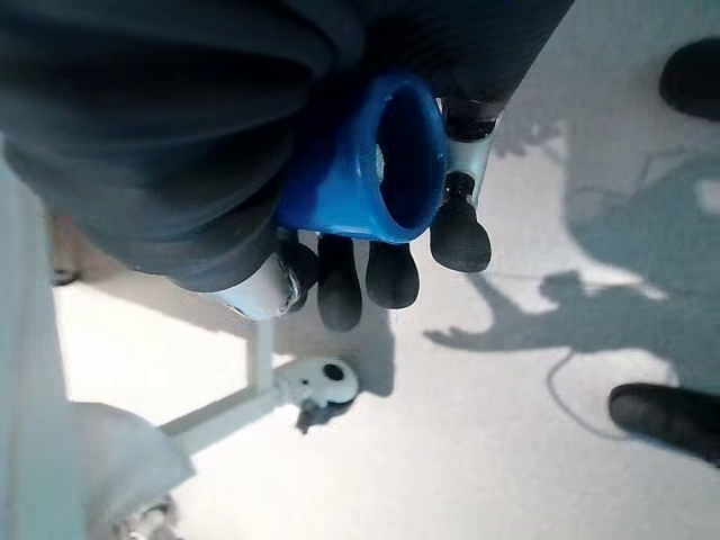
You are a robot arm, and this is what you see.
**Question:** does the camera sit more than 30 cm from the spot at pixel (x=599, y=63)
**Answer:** Yes.

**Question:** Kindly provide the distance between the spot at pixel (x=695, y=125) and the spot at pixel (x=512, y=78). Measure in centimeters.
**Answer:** 45

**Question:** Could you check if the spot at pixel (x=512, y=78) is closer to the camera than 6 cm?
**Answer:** No.

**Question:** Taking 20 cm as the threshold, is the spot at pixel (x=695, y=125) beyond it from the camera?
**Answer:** Yes.

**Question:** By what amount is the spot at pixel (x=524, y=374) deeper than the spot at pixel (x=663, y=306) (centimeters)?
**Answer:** 9

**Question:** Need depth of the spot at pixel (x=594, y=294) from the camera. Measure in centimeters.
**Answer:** 45

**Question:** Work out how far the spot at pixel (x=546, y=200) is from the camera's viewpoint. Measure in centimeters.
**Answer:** 45

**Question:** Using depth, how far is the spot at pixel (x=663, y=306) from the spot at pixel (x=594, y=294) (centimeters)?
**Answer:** 7

